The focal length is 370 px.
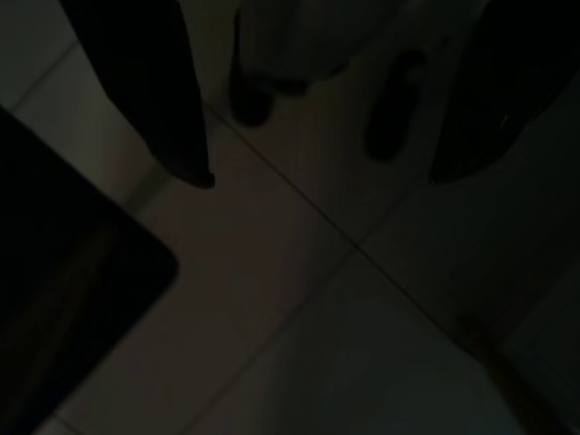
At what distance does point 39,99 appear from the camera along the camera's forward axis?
23.42 inches

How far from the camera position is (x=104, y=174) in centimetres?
61.7

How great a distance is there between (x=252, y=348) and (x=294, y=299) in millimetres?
125

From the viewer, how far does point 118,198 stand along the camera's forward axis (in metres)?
0.621

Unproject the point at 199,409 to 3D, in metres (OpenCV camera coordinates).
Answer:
(-0.173, 0.369, 0.693)

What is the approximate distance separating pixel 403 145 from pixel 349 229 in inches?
7.11

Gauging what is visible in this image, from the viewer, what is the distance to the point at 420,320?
71.1 cm

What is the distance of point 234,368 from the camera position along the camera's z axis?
2.256 feet

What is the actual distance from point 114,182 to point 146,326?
0.263 m

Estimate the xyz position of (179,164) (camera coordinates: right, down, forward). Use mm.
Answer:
(-29, -14, 96)

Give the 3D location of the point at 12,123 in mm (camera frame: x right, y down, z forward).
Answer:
(-438, -148, 578)

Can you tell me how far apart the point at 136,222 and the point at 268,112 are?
29.5 centimetres

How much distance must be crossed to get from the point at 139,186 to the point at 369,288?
45.1 centimetres

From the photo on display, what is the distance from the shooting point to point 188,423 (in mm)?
693

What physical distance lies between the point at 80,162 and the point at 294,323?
18.35 inches

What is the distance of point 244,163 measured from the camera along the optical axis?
25.03 inches

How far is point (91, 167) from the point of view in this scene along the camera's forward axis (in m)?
0.613

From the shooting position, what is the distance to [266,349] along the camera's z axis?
0.687 metres
